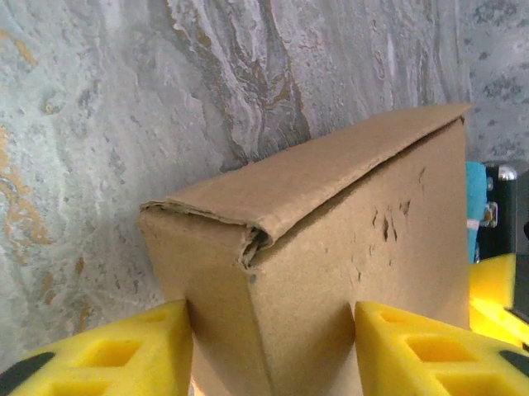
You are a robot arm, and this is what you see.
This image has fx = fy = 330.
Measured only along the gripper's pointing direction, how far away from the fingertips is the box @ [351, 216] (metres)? around 0.012m
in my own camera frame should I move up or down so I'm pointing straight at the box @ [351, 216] up
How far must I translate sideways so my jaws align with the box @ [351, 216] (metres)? right: 0.022m
